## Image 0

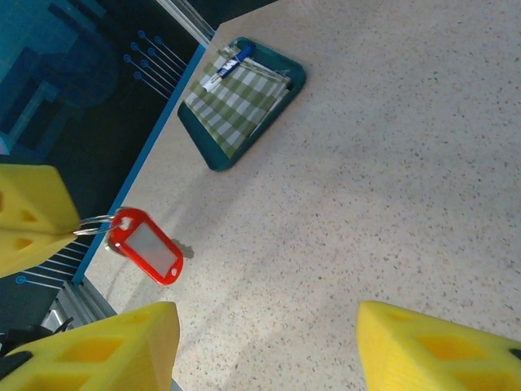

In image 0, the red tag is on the left.
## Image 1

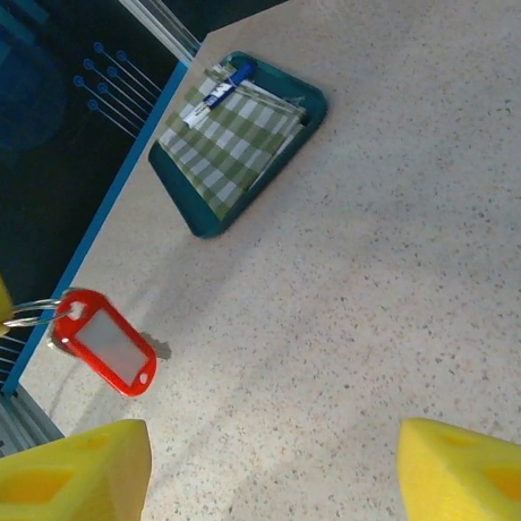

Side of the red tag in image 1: left.
